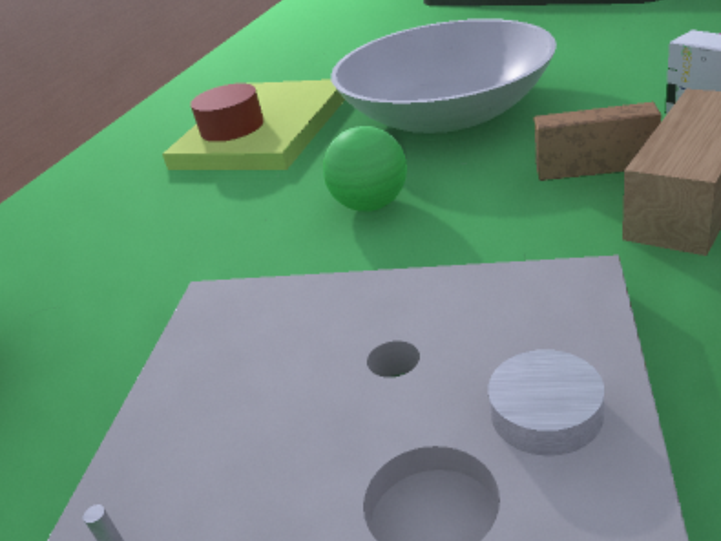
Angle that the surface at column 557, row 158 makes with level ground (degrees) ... 90°
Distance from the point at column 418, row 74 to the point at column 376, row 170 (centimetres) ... 16.1 cm
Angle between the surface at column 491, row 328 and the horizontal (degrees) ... 0°
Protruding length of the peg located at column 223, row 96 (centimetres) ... 2.0 cm
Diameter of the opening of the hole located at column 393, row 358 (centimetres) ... 1.8 cm
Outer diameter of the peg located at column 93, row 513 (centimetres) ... 0.5 cm
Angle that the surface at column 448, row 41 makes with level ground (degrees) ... 57°
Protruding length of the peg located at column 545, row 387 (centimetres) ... 1.0 cm
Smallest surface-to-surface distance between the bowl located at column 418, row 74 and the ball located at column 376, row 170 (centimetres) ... 2.8 cm
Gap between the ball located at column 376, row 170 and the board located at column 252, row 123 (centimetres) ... 5.3 cm
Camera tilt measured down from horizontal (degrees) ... 34°
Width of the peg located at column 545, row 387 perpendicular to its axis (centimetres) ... 3.2 cm
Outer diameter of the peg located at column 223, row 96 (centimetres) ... 4.0 cm
